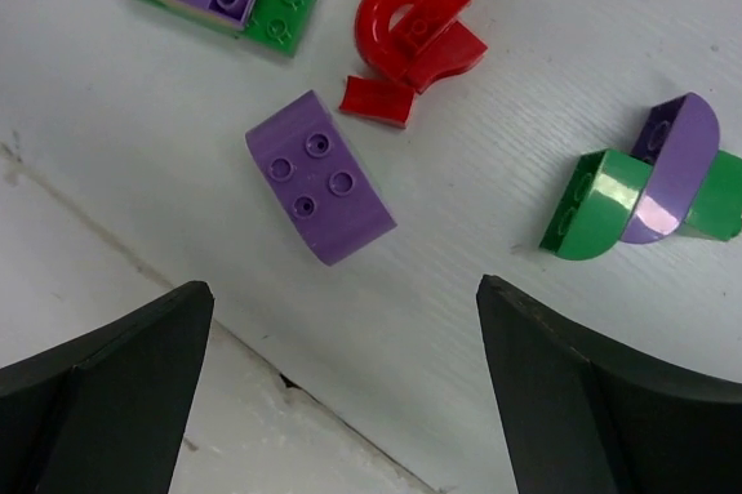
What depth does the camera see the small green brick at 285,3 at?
21.8 cm
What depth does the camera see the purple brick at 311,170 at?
18.3 cm
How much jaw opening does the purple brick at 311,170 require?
3.1 cm
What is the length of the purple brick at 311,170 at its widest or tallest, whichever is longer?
5.9 cm
